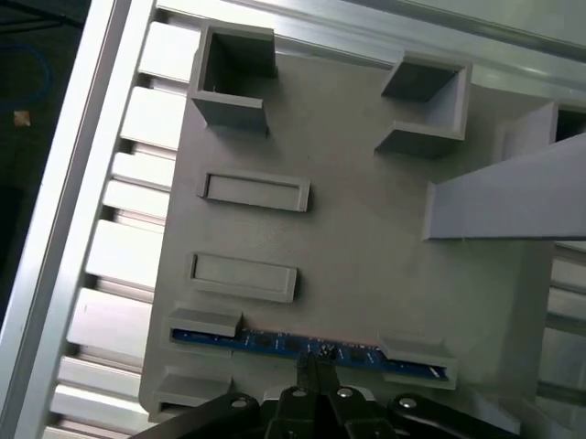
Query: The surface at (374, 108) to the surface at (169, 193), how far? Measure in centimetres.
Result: Approx. 12.3 centimetres.
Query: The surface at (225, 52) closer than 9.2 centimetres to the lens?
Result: No.
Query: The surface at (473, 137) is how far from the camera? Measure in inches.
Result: Approx. 8.0 inches.
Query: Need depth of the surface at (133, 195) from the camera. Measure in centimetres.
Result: Approx. 20.6 centimetres.
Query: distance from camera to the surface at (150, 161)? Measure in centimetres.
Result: Approx. 20.7 centimetres.
